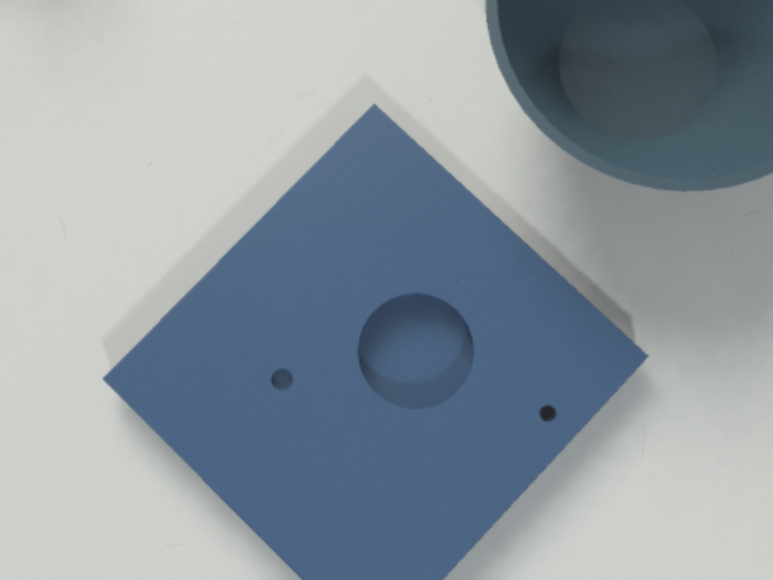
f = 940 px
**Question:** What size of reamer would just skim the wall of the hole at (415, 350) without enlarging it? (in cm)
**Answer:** 3.9

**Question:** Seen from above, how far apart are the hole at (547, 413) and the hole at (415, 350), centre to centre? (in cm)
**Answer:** 4.9

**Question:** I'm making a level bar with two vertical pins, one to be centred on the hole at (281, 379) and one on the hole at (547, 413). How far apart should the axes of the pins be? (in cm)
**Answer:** 9.0

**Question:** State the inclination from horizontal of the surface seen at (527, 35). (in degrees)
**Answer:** 61

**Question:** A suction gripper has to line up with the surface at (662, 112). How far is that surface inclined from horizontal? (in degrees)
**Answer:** 0

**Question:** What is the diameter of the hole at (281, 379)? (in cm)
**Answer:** 0.7

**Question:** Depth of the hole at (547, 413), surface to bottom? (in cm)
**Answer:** 1.0

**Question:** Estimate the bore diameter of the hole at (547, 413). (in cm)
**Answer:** 0.6

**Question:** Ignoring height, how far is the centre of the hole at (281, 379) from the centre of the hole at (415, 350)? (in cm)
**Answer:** 4.6

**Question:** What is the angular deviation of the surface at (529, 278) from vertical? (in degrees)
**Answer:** 90

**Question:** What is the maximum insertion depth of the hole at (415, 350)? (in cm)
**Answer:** 0.9

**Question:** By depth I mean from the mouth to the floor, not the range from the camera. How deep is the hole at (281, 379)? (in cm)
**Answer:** 0.3

